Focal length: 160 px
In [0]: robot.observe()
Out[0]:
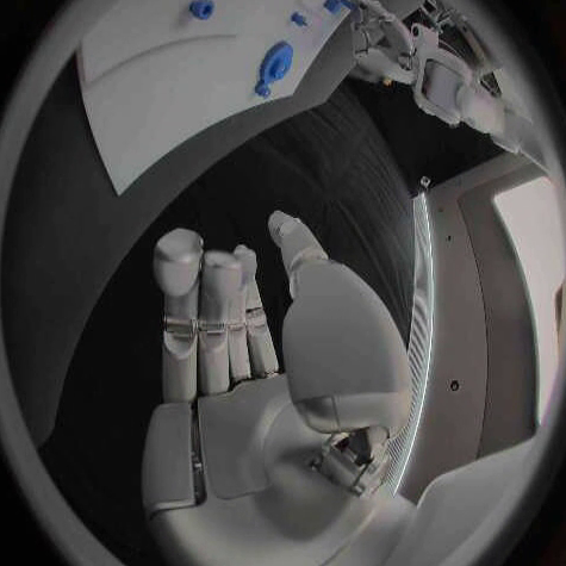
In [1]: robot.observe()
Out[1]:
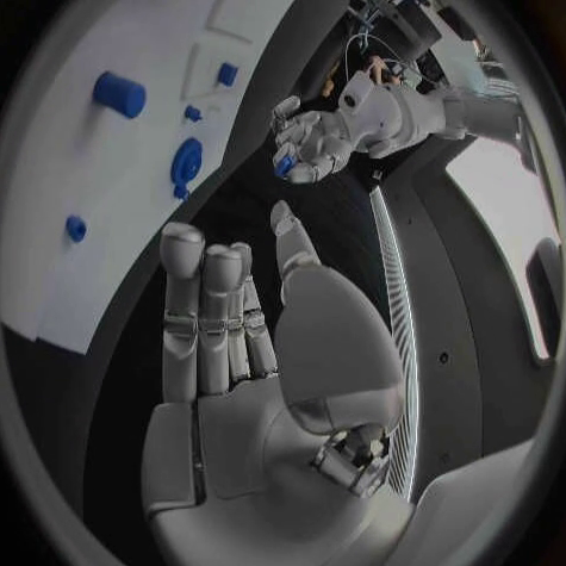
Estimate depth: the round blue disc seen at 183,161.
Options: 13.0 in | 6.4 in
6.4 in

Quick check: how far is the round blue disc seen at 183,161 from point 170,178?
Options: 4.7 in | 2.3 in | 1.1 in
1.1 in

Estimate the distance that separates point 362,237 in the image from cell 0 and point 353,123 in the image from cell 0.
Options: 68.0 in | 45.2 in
45.2 in

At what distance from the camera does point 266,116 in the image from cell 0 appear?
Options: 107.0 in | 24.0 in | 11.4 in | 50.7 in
11.4 in

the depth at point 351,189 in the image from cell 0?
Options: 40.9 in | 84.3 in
40.9 in

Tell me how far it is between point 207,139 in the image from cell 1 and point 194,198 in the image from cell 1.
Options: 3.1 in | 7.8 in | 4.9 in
4.9 in

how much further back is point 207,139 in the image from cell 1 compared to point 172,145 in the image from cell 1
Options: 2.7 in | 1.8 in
2.7 in

